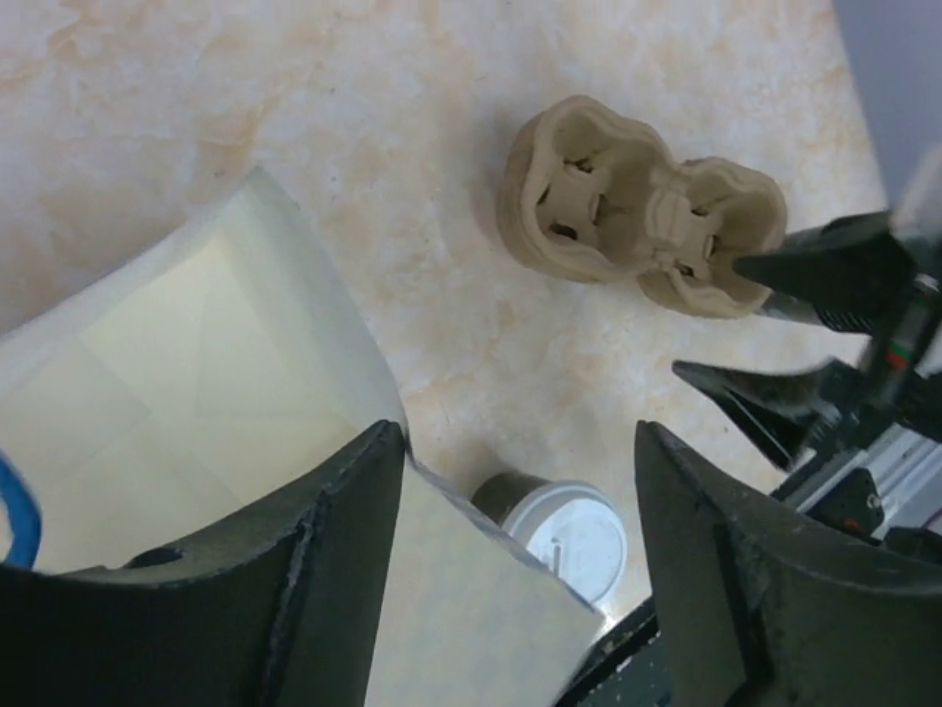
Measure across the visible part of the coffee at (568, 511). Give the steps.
Actual span ≈ 5.5 cm
Edge pixels: (533, 554), (591, 485)
Span in pixels = √((591 - 533)² + (554 - 485)²) = 90 px
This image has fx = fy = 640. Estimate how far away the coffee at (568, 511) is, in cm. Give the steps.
Distance = focal length × actual span / span in pixels = 640 × 5.5 / 90 = 39.1 cm
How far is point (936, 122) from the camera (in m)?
0.62
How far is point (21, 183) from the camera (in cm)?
33.4
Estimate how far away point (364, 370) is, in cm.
41.8
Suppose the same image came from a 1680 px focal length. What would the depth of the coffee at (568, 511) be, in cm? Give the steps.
Distance = focal length × actual span / span in pixels = 1680 × 5.5 / 90 = 102.7 cm
